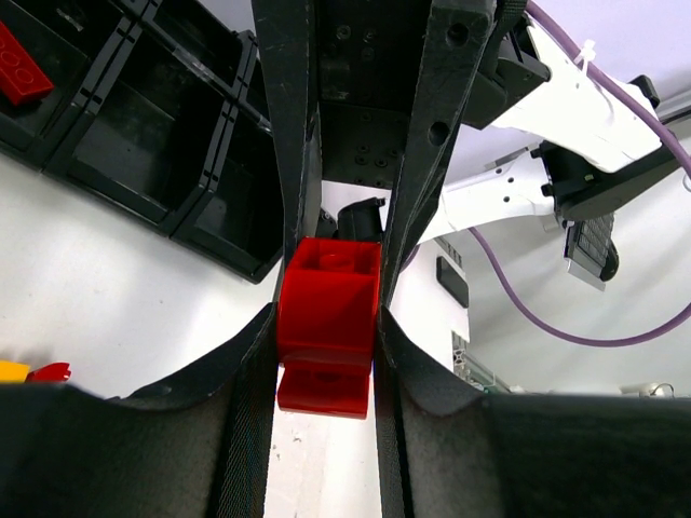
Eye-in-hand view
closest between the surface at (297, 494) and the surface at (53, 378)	The surface at (53, 378)
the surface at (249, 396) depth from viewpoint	9.2 centimeters
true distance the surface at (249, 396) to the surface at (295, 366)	5.0 centimeters
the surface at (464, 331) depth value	101.8 centimeters
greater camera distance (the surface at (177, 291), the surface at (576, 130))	The surface at (177, 291)
